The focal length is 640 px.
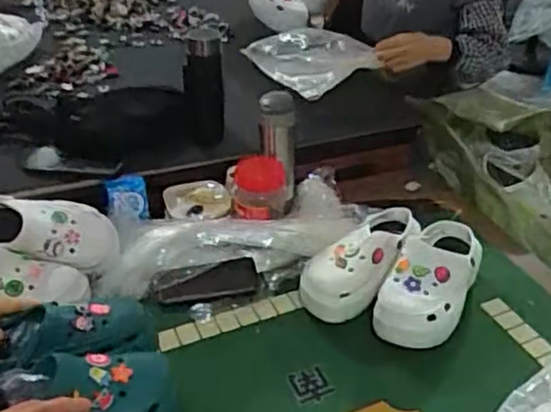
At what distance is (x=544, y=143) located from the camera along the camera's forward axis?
1.293m

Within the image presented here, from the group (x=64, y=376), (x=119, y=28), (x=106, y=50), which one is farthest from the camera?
(x=119, y=28)

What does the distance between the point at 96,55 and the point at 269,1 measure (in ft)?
1.334

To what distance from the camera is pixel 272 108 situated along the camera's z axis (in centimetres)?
106.3

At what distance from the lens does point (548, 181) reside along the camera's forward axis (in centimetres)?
129.9

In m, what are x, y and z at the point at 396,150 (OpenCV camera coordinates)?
(0.238, -0.109, 1.259)

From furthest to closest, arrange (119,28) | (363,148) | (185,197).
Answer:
(119,28)
(363,148)
(185,197)

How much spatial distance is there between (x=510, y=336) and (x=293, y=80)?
0.631 metres

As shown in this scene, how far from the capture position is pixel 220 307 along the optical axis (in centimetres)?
96.4

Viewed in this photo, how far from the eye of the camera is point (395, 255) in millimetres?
939

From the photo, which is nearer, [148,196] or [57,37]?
[148,196]

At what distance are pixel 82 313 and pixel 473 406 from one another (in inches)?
19.96

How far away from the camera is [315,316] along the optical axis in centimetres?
95.7

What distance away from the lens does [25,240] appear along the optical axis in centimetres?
91.9

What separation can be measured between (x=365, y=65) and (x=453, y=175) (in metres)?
0.280

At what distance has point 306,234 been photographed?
1.048m

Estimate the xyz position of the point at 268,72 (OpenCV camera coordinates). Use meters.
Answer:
(-0.014, -0.281, 1.343)

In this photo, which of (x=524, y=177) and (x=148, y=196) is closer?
(x=148, y=196)

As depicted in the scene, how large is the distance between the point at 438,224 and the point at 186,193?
0.417 metres

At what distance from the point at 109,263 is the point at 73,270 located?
57 mm

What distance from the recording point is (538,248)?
1128 mm

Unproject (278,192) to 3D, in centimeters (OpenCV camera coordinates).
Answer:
(0.5, -2.3, 104.5)

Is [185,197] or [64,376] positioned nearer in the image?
[64,376]
